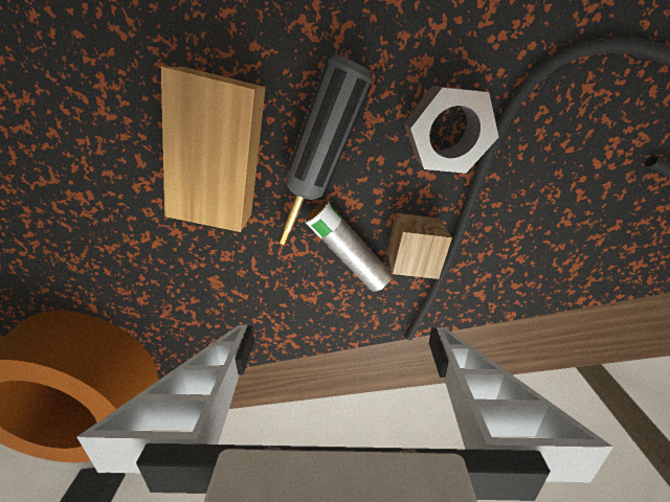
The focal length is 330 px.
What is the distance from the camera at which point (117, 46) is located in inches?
6.52

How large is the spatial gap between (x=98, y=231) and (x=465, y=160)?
9.03 inches

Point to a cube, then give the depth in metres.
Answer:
(418, 246), 0.186 metres

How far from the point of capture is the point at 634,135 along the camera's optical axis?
7.16 inches

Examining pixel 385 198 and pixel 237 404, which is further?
pixel 237 404

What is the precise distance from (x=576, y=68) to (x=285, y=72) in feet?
0.486

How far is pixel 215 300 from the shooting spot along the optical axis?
0.242 m

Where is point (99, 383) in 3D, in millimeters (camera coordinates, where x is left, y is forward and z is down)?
(159, 223, 90)

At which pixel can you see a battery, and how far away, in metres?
(348,246), 0.198 metres

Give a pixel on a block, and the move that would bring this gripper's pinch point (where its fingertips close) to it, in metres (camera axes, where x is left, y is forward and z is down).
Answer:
(209, 146), offset (0.065, 0.026, -0.087)

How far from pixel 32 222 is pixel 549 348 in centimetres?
38.0

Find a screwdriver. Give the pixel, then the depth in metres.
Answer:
(325, 132), 0.161 metres

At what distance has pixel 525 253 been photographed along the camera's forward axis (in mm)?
219

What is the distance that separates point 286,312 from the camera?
24.6 centimetres

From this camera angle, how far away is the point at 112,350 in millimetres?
242

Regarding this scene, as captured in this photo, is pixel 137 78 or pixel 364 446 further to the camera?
pixel 364 446

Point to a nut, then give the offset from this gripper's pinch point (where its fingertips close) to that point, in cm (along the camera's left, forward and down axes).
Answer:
[471,138], offset (-6.9, 3.4, -9.4)

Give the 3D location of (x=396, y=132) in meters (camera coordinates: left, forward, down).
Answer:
(-0.034, 0.183, -0.066)

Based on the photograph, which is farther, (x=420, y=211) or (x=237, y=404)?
(x=237, y=404)

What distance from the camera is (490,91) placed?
173mm

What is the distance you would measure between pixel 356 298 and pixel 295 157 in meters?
0.112

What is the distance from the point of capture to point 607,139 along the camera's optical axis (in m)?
0.183
